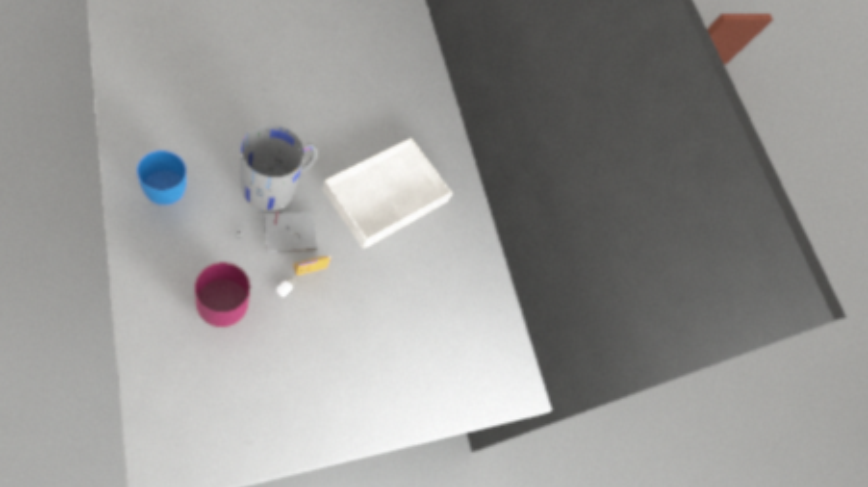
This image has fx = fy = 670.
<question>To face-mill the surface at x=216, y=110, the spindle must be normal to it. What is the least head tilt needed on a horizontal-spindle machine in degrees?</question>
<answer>around 90 deg</answer>
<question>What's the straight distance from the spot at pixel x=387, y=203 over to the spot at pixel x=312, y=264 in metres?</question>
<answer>around 0.202 metres</answer>
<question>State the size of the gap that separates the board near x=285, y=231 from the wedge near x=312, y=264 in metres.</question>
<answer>around 0.012 metres</answer>
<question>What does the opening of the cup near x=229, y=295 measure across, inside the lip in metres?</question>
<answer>around 0.079 metres</answer>
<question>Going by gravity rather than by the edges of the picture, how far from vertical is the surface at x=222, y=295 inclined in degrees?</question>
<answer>around 90 deg</answer>
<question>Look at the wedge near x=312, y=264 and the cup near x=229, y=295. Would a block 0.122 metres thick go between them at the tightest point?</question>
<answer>no</answer>
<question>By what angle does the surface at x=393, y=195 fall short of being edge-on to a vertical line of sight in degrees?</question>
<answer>around 90 deg</answer>
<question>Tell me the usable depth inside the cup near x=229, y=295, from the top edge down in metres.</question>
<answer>around 0.075 metres</answer>
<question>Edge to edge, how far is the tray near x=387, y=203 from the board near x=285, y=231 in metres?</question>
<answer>around 0.043 metres</answer>
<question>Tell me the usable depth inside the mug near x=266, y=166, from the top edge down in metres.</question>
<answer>around 0.124 metres</answer>
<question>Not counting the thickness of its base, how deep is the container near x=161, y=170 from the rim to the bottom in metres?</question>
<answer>around 0.058 metres</answer>
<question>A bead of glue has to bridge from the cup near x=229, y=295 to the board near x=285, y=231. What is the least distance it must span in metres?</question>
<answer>around 0.071 metres</answer>
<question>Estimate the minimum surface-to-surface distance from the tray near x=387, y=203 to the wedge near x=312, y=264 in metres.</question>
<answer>around 0.069 metres</answer>
